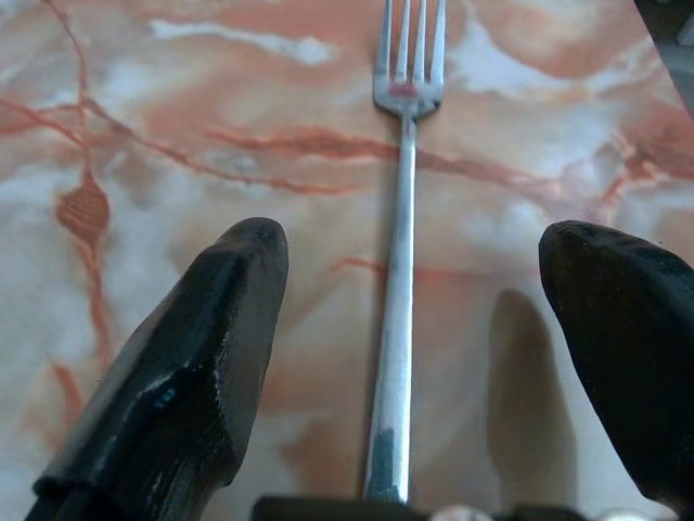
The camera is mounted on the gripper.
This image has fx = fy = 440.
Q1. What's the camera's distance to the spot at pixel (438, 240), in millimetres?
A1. 114 millimetres

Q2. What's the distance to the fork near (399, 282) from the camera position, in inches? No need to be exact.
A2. 4 inches

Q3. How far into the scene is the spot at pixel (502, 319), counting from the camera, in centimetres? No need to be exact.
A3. 10 centimetres

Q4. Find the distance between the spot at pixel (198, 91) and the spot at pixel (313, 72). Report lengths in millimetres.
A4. 40 millimetres

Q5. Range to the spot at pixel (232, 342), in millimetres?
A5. 65 millimetres

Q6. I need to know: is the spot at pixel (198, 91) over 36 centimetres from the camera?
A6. nope

